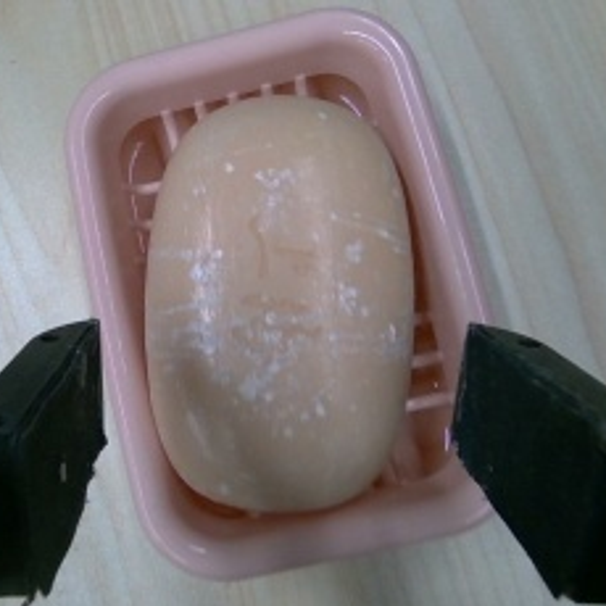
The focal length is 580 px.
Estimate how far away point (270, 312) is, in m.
0.116
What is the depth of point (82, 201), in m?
0.134
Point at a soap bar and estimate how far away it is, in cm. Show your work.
Position in the image: (280, 306)
Opposite edges: (279, 96), (279, 509)
Size in the image = 509 - 96 = 413 px
Real size ≈ 8.9 cm
Distance from the camera = focal length × real size / size in the image = 580 × 8.9 / 413 = 12.5 cm
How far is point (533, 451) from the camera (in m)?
0.076
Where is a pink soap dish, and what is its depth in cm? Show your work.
Position in the image: (330, 56)
Opposite edges: (224, 38), (343, 554)
Size in the image = √((343 - 224)² + (554 - 38)²) = 530 px
Real size ≈ 11.9 cm
Distance from the camera = focal length × real size / size in the image = 580 × 11.9 / 530 = 13.0 cm
